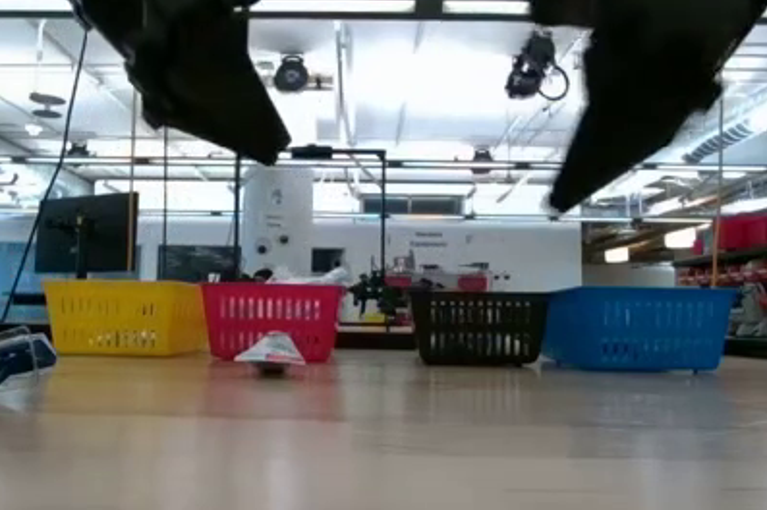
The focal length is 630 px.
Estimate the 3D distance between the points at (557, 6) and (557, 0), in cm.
0.8
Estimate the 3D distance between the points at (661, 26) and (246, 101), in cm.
21.7
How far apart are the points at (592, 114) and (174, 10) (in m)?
0.210
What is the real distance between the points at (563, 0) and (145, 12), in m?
0.212
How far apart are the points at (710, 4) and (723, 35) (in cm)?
1.3
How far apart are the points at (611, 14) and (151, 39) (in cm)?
23.8
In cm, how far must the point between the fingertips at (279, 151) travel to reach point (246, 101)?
4.6
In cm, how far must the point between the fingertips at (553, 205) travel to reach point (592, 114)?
5.1
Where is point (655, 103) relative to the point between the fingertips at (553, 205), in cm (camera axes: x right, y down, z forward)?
3.4, -4.5, -4.3
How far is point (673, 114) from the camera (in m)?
0.296
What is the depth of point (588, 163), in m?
0.323
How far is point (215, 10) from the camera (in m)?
0.341
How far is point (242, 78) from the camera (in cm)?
36.4
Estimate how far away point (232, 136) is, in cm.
41.2
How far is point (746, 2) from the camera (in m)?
0.232
